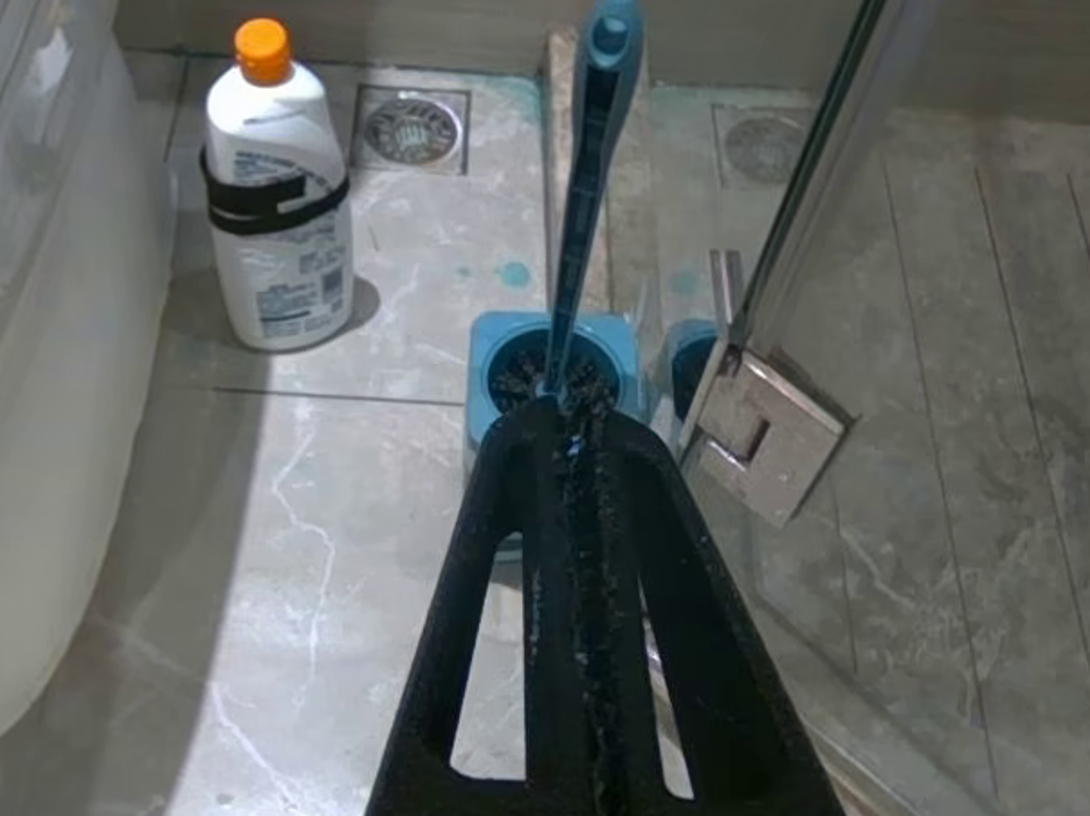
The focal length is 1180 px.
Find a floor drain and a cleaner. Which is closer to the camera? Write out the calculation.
Floor drain: pixel (415, 130), depth ≈ 87.8 cm
Cleaner: pixel (271, 148), depth ≈ 65.6 cm
Depths: 65.6 < 87.8
Closer to the camera: cleaner
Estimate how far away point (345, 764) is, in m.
0.63
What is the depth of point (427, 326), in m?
0.78
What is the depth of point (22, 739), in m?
0.64
